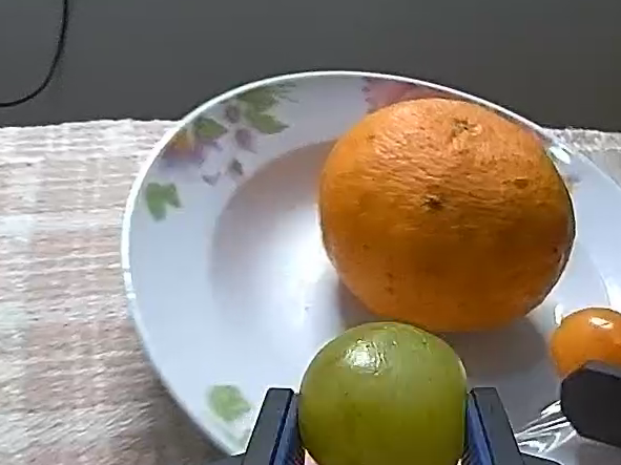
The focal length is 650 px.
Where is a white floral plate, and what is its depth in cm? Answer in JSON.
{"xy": [197, 237], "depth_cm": 17.9}
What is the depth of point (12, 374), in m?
0.15
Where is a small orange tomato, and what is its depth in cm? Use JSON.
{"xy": [603, 344], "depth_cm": 14.7}
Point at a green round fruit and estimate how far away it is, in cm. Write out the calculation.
Location: (383, 410)
Opposite edges: (299, 407), (465, 417)
Size in pixels = sqrt((465 - 299)**2 + (417 - 407)**2) = 166 px
Actual size ~ 3.0 cm
Depth = focal length * actual size / size in pixels = 650 * 3.0 / 166 = 11.7 cm
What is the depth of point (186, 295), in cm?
16.2
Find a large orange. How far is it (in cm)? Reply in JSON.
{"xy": [446, 213], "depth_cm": 15.9}
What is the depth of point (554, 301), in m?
0.22
